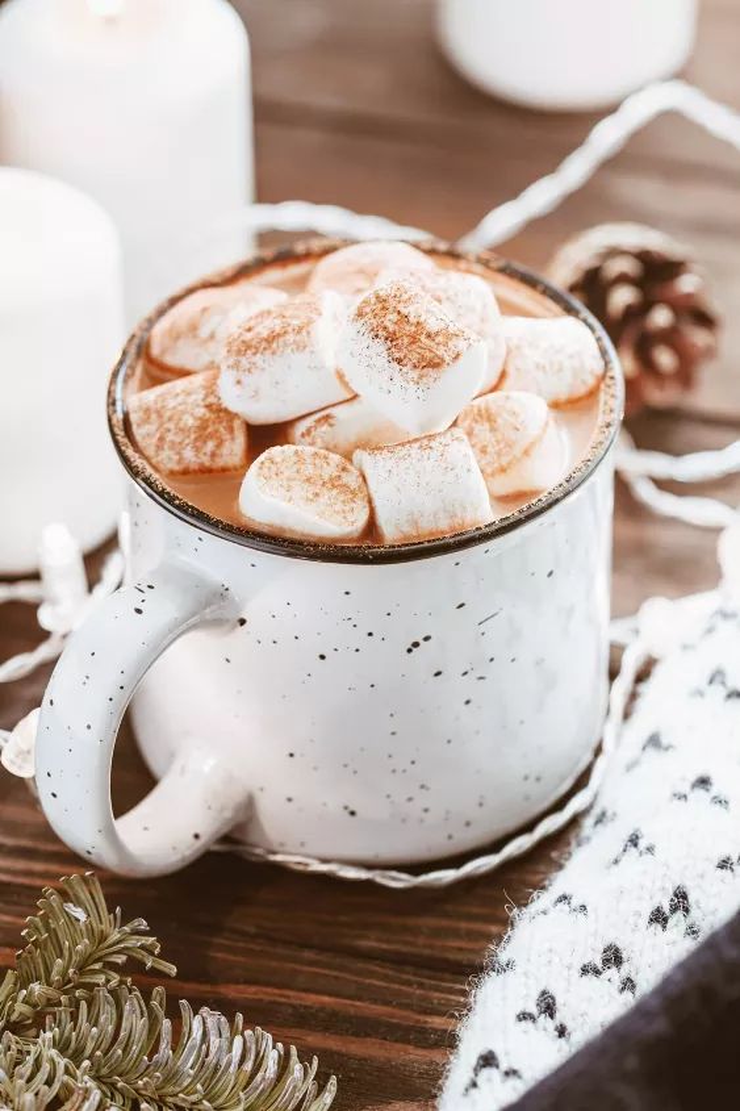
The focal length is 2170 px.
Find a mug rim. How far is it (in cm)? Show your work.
Position in the image: (364, 550)
Edge pixels: (112, 431), (621, 408)
Apparent span = √((621 - 112)² + (431 - 408)²) = 510 px
Physical span ≈ 8.9 cm
Distance from the camera = focal length · physical span / apparent span = 2170 · 8.9 / 510 = 37.9 cm
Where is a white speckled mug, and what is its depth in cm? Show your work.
Position in the image: (337, 671)
Edge pixels: (37, 755), (605, 597)
Apparent span = √((605 - 37)² + (755 - 597)²) = 590 px
Physical span ≈ 10.5 cm
Distance from the camera = focal length · physical span / apparent span = 2170 · 10.5 / 590 = 38.6 cm
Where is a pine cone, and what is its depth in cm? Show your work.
Position in the image: (643, 305)
Edge pixels: (596, 228), (690, 387)
Apparent span = √((690 - 596)² + (387 - 228)²) = 185 px
Physical span ≈ 4.5 cm
Distance from the camera = focal length · physical span / apparent span = 2170 · 4.5 / 185 = 52.8 cm
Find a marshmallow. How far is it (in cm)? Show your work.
Position in the image: (410, 358)
Edge pixels: (356, 303), (459, 410)
Apparent span = √((459 - 356)² + (410 - 303)²) = 149 px
Physical span ≈ 2.5 cm
Distance from the camera = focal length · physical span / apparent span = 2170 · 2.5 / 149 = 36.4 cm
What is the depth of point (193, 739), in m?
0.407
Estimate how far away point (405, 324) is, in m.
0.372
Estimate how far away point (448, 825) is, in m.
0.409
